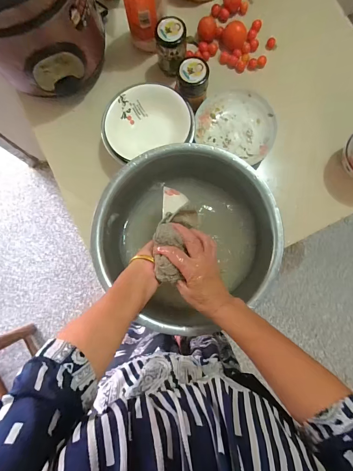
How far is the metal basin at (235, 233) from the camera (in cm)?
53.5
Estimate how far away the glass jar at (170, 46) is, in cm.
57.4
